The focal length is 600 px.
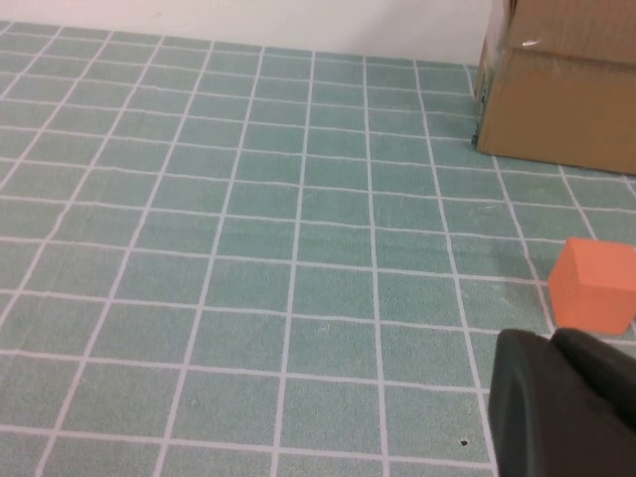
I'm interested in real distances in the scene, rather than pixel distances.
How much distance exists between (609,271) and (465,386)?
0.10m

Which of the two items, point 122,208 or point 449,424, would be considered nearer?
point 449,424

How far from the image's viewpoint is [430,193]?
0.43 meters

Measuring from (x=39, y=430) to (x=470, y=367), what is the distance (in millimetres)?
209

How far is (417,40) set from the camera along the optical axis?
589 millimetres

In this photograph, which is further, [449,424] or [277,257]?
[277,257]

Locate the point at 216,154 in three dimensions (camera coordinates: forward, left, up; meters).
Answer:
(0.448, 0.073, 0.072)

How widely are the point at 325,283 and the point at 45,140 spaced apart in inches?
9.71

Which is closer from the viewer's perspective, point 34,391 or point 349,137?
point 34,391

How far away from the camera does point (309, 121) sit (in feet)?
1.62

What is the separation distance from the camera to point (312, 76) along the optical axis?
21.96 inches

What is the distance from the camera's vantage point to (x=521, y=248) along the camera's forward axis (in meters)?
0.39

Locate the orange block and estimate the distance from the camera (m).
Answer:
[593,286], 0.316 m

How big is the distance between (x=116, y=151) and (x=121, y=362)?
19.6 cm

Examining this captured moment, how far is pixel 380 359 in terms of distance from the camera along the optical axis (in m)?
0.31

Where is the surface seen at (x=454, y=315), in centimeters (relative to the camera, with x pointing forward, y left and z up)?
(34.0, -7.9, -3.6)

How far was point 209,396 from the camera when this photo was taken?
0.29m

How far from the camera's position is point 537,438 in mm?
73
